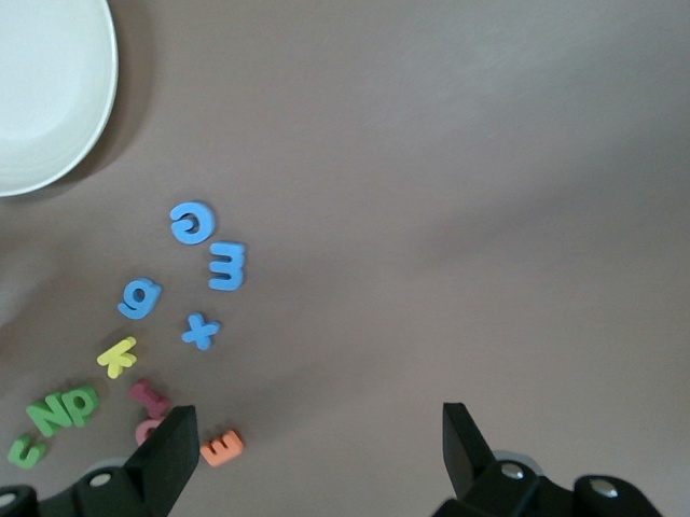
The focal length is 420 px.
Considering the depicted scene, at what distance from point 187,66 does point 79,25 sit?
78 millimetres

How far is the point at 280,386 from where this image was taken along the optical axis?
1.121ft

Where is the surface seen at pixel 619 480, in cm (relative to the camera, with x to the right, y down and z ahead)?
(6.3, 5.1, 9.6)

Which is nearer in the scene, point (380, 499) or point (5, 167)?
point (5, 167)

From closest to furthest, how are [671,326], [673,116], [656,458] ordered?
1. [673,116]
2. [671,326]
3. [656,458]

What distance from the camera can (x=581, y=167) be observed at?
0.298m

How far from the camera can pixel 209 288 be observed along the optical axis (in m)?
0.327

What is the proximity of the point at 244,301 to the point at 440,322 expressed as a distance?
15.5cm

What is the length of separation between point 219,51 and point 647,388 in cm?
41.6

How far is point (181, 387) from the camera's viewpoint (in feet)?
1.134

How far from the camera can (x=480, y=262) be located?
1.033ft

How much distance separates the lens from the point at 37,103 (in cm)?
30.1

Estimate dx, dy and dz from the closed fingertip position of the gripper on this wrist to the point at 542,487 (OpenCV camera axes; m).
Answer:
(0.058, -0.004, -0.063)

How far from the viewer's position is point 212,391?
0.345m

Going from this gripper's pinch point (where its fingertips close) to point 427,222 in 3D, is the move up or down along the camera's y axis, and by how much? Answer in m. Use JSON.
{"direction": "up", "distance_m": 0.088}

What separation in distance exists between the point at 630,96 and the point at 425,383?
258mm

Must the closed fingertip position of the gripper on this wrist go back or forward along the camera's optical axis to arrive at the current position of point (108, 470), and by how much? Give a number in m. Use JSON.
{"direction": "back", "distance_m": 0.056}

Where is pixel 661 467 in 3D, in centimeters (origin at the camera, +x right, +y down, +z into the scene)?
(26.0, 17.3, 34.4)

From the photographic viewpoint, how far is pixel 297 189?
30.9 cm

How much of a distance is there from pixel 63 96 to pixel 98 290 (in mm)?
147

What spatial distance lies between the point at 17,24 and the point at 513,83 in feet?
1.147

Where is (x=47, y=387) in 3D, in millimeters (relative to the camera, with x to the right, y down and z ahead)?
(-254, 108, 351)

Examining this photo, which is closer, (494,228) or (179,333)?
(494,228)

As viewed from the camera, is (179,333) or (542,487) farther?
(179,333)

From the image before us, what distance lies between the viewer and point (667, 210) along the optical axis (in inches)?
11.89

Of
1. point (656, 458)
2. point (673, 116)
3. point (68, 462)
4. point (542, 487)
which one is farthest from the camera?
point (68, 462)

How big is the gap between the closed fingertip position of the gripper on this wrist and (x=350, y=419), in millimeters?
196
